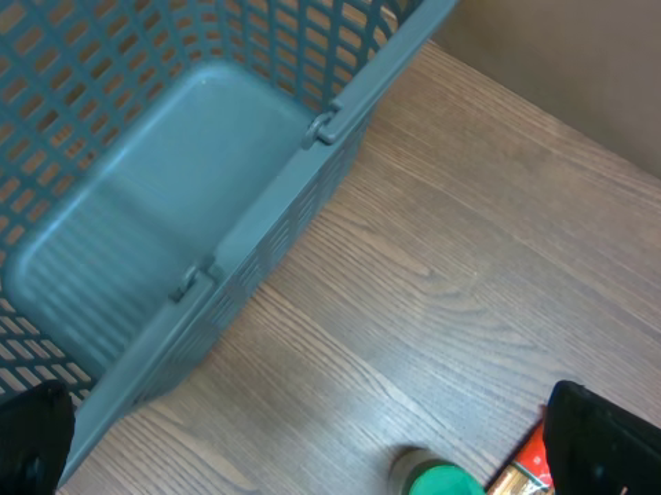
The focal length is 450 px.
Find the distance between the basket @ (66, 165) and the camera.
Approx. 443 mm
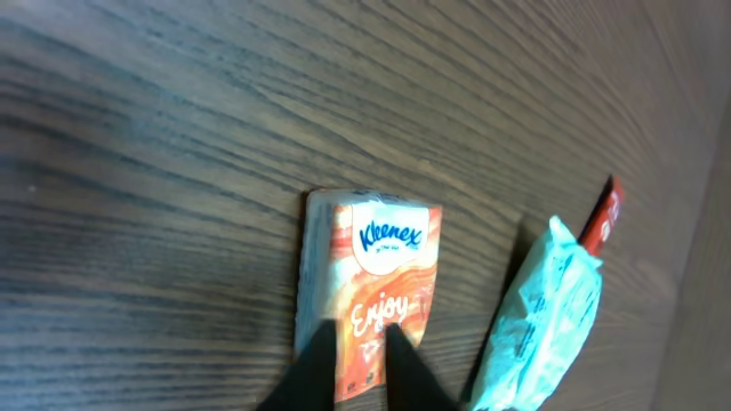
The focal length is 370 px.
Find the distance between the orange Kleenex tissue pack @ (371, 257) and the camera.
Approx. 126 mm
